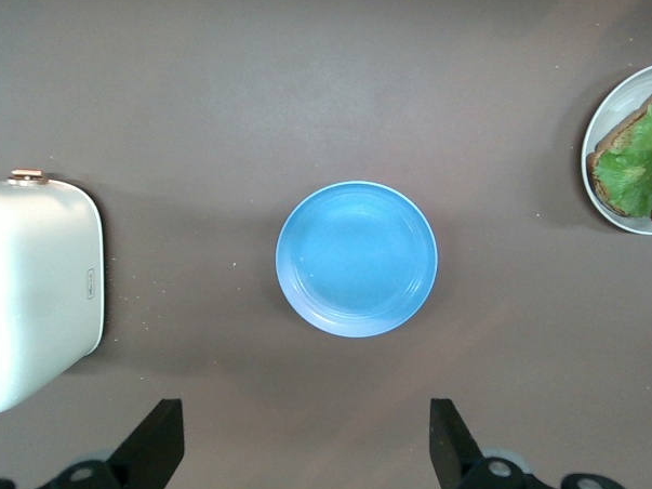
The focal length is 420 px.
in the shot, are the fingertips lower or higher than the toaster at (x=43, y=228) Lower.
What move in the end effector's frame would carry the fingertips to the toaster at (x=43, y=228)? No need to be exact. Left by 28 centimeters; up by 6 centimeters; forward by 26 centimeters.
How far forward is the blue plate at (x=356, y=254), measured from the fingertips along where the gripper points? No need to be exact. 37 centimeters.
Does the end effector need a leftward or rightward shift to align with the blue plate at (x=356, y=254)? Right.
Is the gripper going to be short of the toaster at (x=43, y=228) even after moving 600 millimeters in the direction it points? Nope.
